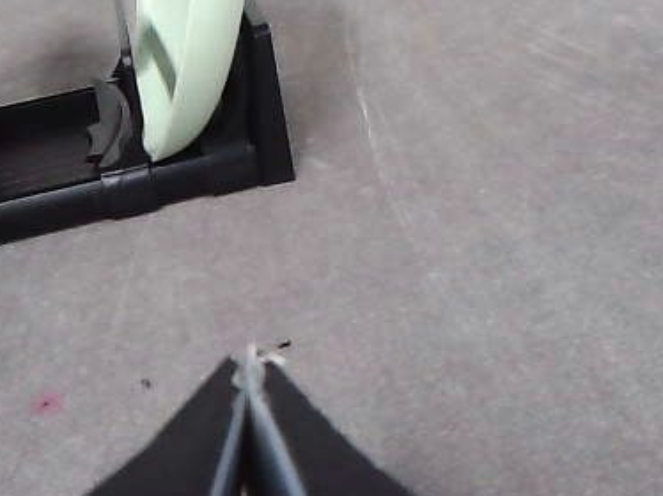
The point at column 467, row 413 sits 26.6 cm from the camera.
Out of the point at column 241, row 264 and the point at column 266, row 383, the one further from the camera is the point at column 241, row 264.
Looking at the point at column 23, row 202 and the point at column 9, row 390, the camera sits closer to the point at column 9, row 390.
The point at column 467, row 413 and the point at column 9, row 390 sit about 16.5 cm from each other.
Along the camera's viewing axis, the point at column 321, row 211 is 36.1 cm out.
